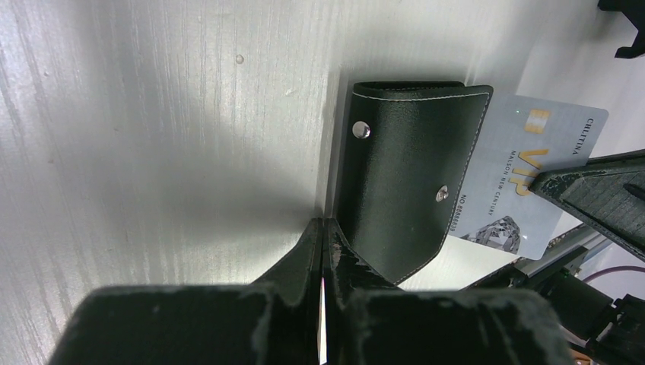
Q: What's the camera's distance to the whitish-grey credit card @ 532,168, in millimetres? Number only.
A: 167
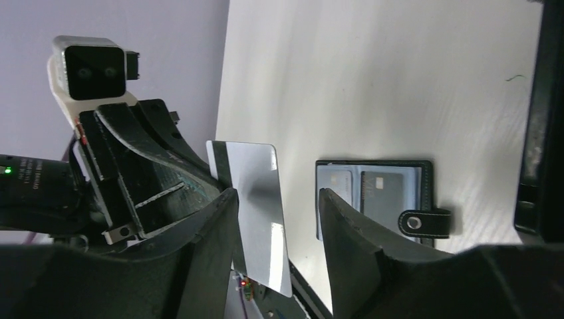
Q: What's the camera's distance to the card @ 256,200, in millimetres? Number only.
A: 149
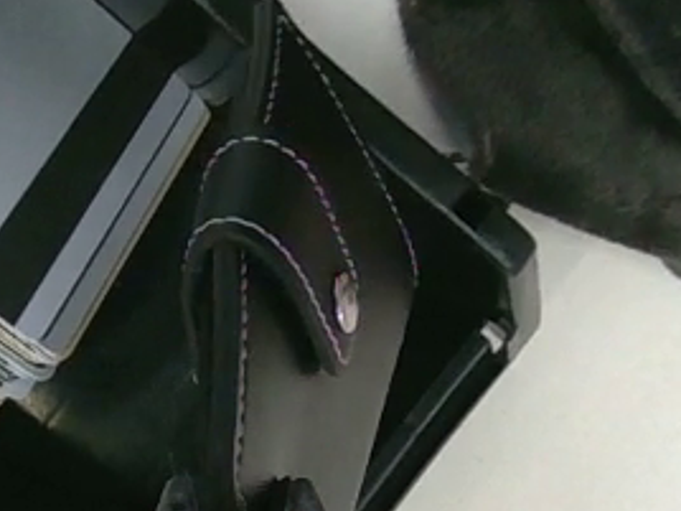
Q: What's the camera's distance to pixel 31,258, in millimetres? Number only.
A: 216
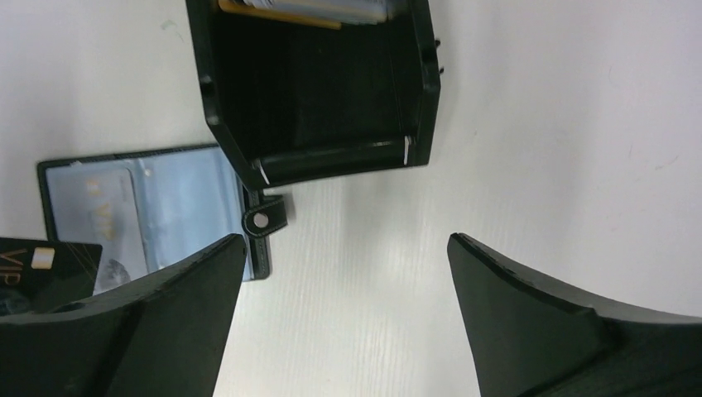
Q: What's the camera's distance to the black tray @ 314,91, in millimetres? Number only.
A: 253
